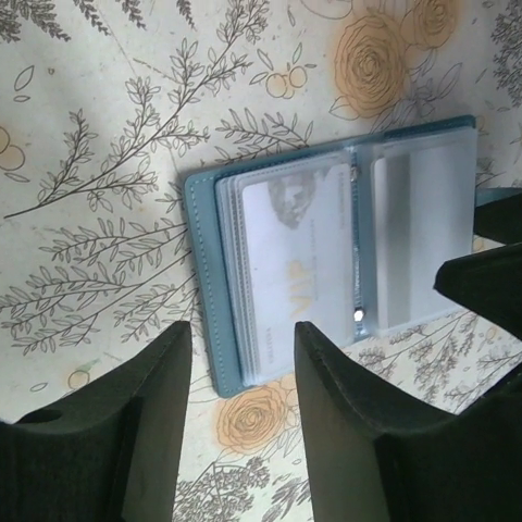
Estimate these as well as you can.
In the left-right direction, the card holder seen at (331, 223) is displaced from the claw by 3.7 cm to the right.
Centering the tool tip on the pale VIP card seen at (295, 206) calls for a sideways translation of 2.0 cm to the right.
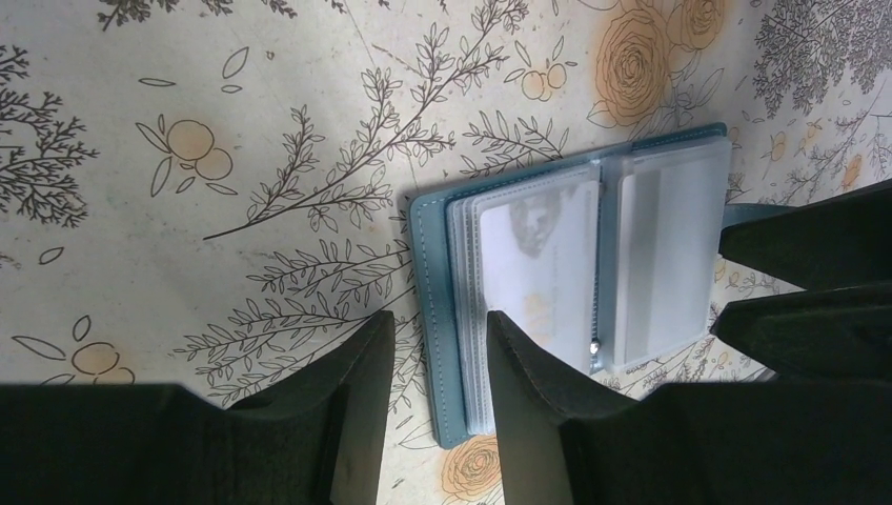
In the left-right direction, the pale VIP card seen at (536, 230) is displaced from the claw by 3.2 cm to the right.
